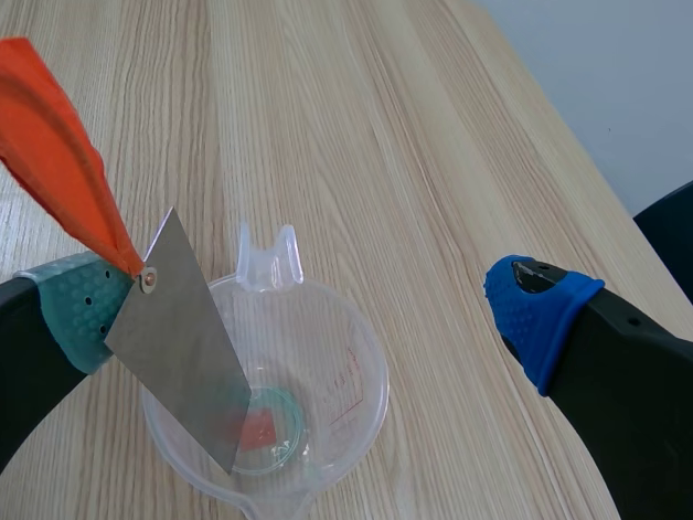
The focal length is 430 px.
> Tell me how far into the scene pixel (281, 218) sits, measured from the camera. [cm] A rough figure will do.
Close to 32 centimeters.
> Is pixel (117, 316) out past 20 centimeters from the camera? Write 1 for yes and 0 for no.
0
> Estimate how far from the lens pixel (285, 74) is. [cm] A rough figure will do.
I'd say 42 centimeters.
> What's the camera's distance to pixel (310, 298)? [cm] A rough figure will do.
It's 20 centimeters away.
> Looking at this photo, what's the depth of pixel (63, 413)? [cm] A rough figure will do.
Roughly 22 centimeters from the viewpoint.
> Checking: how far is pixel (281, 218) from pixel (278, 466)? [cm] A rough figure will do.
I'd say 17 centimeters.
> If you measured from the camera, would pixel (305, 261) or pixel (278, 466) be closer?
Pixel (278, 466) sits closer.
